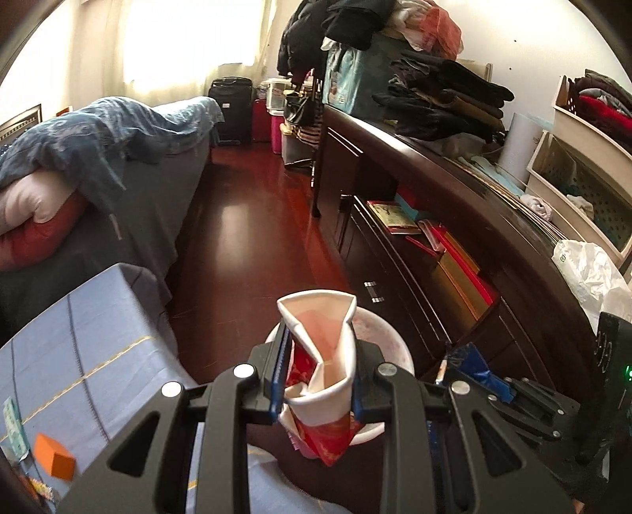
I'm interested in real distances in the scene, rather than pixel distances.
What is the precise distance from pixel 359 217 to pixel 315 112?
3.167 ft

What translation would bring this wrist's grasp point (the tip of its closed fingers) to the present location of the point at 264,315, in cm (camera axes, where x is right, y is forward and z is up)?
(-19.2, 72.3, -15.6)

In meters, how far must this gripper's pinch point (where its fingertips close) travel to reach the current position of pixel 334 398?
0.06

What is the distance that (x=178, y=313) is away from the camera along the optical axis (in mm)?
783

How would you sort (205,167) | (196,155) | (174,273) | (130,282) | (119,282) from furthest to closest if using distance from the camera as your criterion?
(205,167), (196,155), (174,273), (130,282), (119,282)

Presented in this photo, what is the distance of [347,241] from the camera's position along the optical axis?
0.93m

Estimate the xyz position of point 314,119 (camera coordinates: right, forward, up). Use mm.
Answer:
(-16, 1354, 908)

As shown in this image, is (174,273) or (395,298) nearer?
(395,298)

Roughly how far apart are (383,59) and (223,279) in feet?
3.36

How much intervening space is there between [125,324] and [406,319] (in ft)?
1.93

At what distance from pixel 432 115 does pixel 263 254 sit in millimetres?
886

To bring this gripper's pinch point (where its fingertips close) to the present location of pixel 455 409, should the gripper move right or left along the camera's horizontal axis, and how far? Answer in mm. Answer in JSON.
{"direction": "right", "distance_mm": 39}

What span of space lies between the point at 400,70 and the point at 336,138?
0.49 m

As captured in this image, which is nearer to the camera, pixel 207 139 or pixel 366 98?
pixel 366 98

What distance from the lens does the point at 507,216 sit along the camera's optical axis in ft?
0.97

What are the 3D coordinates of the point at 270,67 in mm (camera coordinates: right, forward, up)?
(-506, 1969, 2110)

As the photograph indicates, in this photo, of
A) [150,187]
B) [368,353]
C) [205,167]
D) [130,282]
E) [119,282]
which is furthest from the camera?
[205,167]

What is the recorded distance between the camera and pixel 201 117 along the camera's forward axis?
40.44 inches

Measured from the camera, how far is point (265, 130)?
2227 millimetres

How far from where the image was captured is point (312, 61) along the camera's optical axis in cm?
100.3

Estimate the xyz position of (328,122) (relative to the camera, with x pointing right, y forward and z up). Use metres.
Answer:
(0.052, 0.977, 0.640)

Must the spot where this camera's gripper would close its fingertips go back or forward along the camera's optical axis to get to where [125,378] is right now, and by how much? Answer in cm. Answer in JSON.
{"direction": "forward", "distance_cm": 3.8}

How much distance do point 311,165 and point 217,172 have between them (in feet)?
2.43

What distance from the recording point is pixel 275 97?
173.2cm

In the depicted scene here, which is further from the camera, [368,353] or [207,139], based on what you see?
[207,139]

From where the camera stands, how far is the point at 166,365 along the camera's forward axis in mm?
196

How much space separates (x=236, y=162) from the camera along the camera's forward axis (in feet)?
6.16
